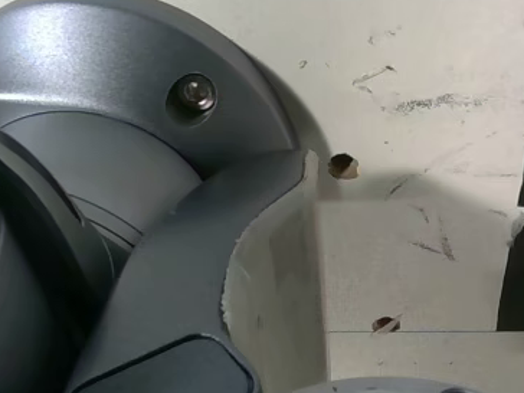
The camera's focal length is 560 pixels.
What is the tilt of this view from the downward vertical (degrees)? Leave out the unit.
37

